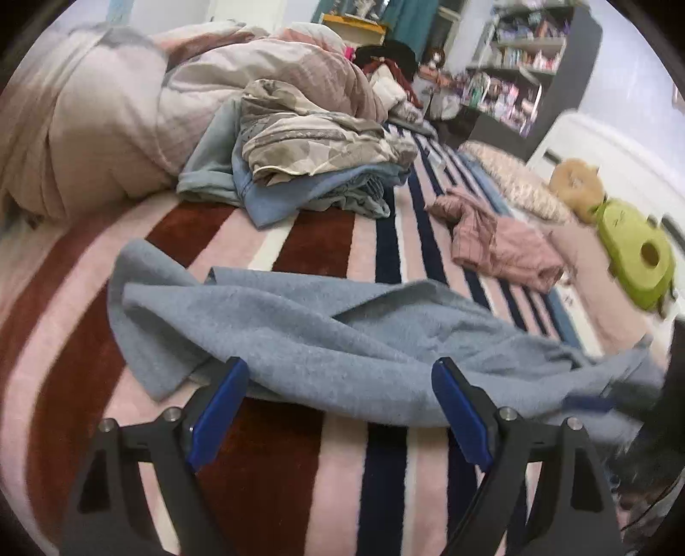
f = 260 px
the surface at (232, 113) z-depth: 256 millimetres
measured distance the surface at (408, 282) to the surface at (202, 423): 201 millimetres
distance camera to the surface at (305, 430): 153 millimetres
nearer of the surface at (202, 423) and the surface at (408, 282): the surface at (202, 423)
